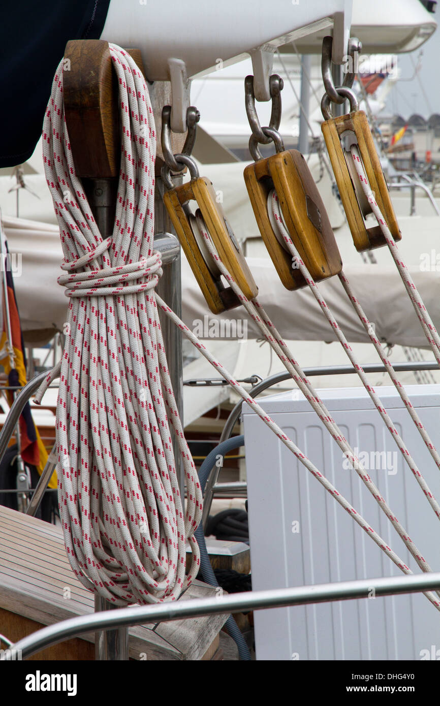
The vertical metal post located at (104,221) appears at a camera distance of 4.2 feet.
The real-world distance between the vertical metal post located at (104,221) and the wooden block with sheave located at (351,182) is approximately 1.1 feet.
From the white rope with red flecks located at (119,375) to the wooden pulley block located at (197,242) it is 0.8 feet.
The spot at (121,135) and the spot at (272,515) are 2.6 feet apart.
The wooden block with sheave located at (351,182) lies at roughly 4.5 feet from the camera.
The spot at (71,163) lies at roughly 4.1 feet from the camera.
